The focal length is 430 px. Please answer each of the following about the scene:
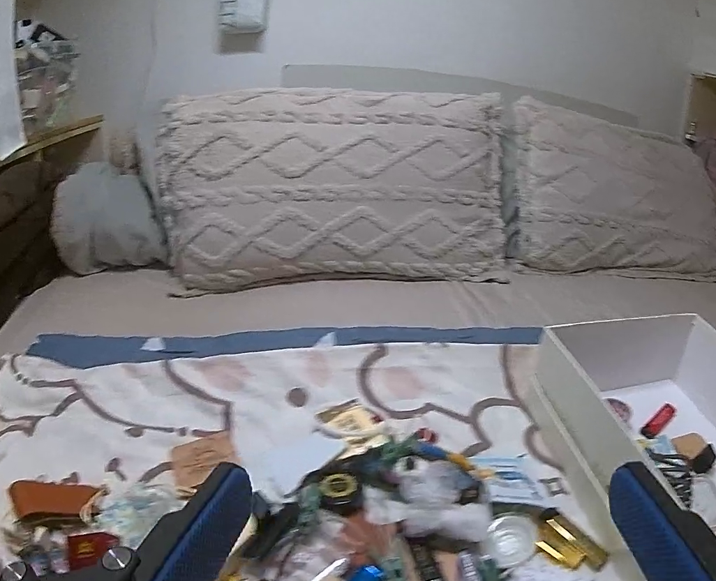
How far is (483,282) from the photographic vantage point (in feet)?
2.700

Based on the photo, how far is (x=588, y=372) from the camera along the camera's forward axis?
47.2cm

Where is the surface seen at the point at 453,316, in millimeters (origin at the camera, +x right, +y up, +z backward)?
(159, -42, -701)

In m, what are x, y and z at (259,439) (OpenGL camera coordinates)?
(-0.109, -0.156, -0.433)

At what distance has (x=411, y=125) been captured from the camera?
762 mm

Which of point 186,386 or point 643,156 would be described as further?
point 643,156

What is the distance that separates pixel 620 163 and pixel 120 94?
1345mm

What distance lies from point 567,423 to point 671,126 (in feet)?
4.658

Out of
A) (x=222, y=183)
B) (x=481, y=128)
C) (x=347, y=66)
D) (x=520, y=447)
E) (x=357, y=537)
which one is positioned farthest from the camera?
(x=347, y=66)

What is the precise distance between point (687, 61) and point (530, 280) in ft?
3.868

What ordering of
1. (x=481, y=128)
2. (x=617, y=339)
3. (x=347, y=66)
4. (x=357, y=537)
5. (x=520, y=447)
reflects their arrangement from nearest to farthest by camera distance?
1. (x=357, y=537)
2. (x=520, y=447)
3. (x=617, y=339)
4. (x=481, y=128)
5. (x=347, y=66)

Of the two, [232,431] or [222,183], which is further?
[222,183]

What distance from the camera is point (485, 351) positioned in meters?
0.521

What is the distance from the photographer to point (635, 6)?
3.171 feet

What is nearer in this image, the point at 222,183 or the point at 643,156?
the point at 222,183

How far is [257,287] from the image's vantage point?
78.5cm

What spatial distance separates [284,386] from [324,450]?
0.117m

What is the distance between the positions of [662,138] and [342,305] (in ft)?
3.140

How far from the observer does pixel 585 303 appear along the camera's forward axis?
0.736 metres

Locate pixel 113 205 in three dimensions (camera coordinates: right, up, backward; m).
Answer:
(-0.494, 0.181, -0.750)

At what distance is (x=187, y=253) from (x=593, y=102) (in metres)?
1.248

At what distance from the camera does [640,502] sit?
0.074 metres

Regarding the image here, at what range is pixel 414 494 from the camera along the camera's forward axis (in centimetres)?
30.8
